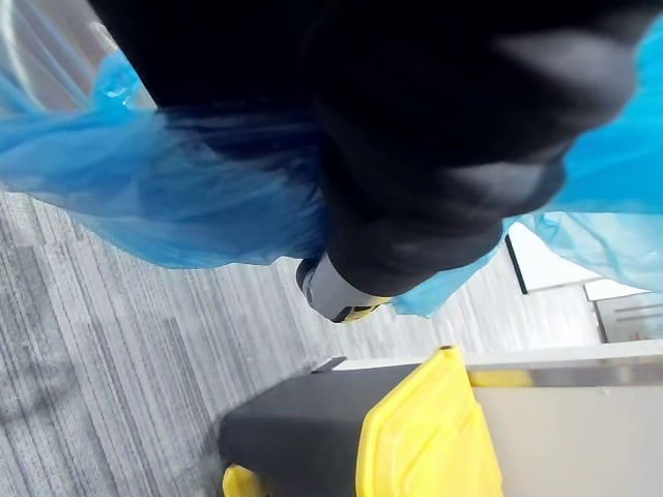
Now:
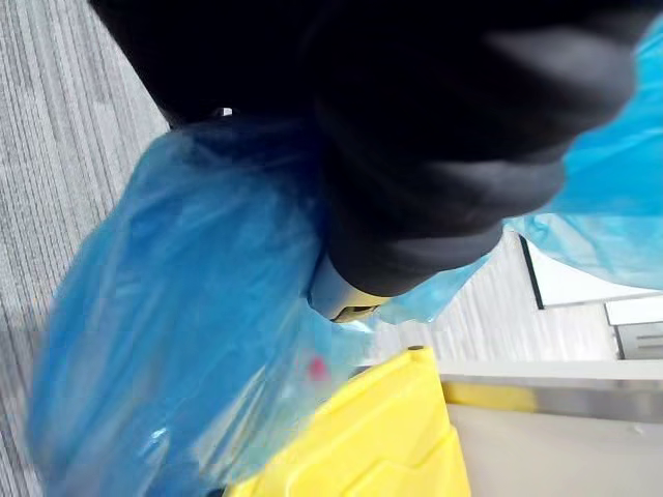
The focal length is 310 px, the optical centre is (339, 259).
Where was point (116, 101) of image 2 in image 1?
hidden
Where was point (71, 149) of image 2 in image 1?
hidden
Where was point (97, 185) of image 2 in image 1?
hidden
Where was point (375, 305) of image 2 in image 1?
on the gripper
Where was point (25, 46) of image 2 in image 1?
hidden
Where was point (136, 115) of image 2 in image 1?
hidden
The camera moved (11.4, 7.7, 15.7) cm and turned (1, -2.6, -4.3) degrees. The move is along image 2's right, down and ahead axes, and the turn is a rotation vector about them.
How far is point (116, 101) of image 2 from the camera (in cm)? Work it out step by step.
Match in image 1: hidden, so can't triangulate
Estimated depth: about 60.2 cm
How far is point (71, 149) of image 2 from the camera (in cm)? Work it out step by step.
Match in image 1: hidden, so can't triangulate
Estimated depth: about 54.2 cm
